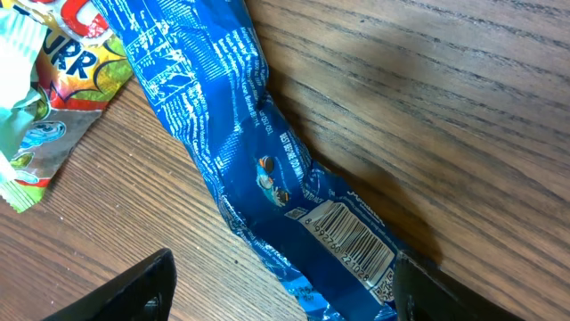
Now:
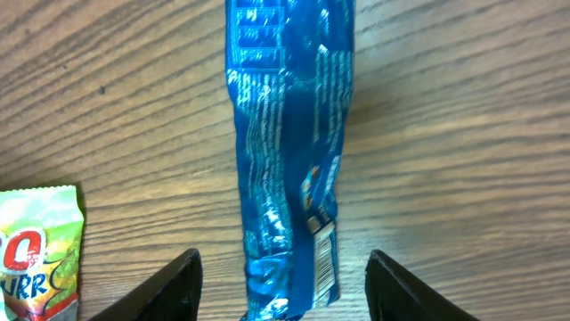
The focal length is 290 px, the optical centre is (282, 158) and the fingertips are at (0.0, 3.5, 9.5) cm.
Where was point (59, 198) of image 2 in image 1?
out of view
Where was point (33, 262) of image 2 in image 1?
[93, 35]
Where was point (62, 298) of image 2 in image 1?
[92, 99]
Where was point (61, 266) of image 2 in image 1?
[117, 64]
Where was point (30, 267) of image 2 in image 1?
[88, 38]
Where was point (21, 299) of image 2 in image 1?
[55, 66]
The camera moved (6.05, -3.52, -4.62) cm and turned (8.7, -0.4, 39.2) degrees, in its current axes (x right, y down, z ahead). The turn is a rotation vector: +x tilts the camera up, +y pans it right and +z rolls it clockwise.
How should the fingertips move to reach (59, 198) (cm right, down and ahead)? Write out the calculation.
Match in image 1: out of view, so can't triangulate
Depth ~ 17.7 cm
Right of the camera ~ -13.8 cm
Down from the camera ~ 2.4 cm
Offset = (right, down, depth) - fingertips = (-13.8, 2.4, 17.7) - (0.0, 3.5, 9.5) = (-13.8, -1.1, 8.2) cm
Would closing now pinch that exact spot? no
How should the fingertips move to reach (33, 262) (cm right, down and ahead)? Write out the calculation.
Match in image 1: (93, 35)
Lens distortion: small
With the camera's turn undone = (93, 35) rotated by (-8.7, 0.4, -39.2) degrees = (79, 222)
Shift in x = 79 - 33 = 46 px
Pixels from centre = 79 - 282 = -203 px
Depth = (focal length * move right - pixels from centre * move ahead) / shift = (290 * 6.05 - (-203) * (-4.62)) / 46 = (1754.5 - 937.86) / 46 = 816.64 / 46 = 17.8 cm
Right of the camera ~ -15.5 cm
Down from the camera ~ 6.4 cm
Offset = (right, down, depth) - fingertips = (-15.5, 6.4, 17.8) - (0.0, 3.5, 9.5) = (-15.5, 2.9, 8.3) cm
Would closing now pinch that exact spot? no
